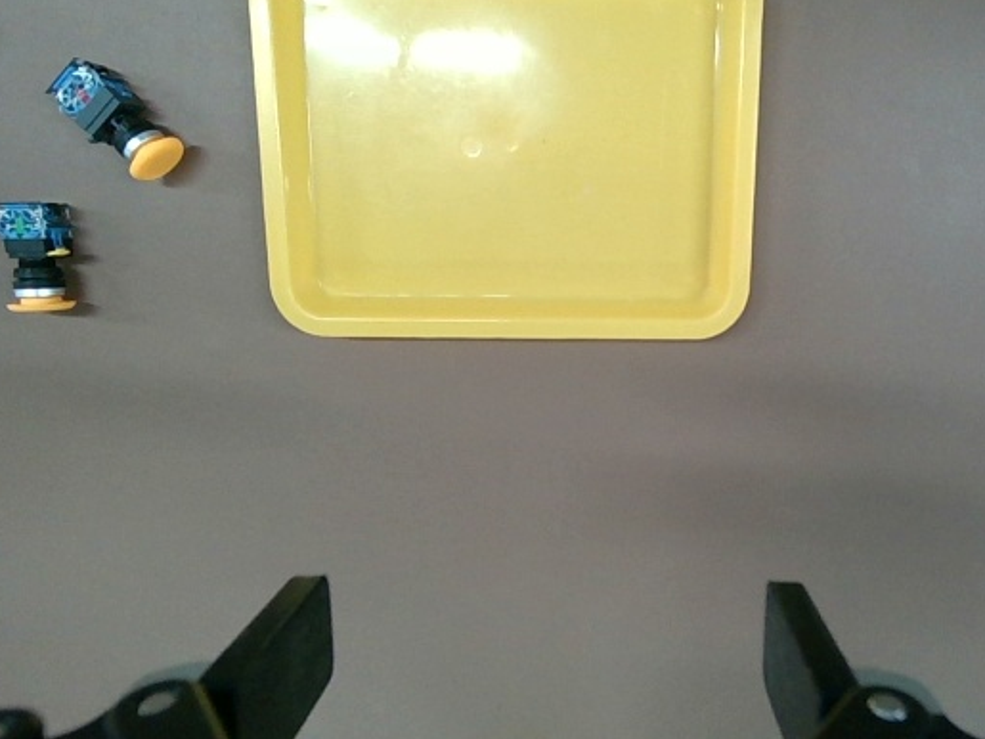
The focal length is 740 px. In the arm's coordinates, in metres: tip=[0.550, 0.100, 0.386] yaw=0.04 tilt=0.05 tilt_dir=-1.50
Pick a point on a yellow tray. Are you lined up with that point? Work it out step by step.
Yellow tray: pixel (507, 119)
Where the gripper would land: (582, 328)
Offset right in the image ≈ -0.049 m
Offset up in the image ≈ 0.145 m
Image right, in the arm's axes = (cos(yaw), sin(yaw)) = (cos(0.04), sin(0.04)) = (0.999, 0.040)
Image up, in the arm's axes = (-sin(yaw), cos(yaw)) = (-0.040, 0.999)
Move = offset right × image right + offset up × image up = -0.049 × (0.999, 0.040) + 0.145 × (-0.040, 0.999) = (-0.055, 0.143) m
Goal = tip + move = (0.550, 0.100) + (-0.055, 0.143) = (0.495, 0.243) m
Distance to move = √((-0.055)² + 0.143²) = 0.153 m
Lined up (within 0.02 m)? 0.153 ≥ 0.02, so no
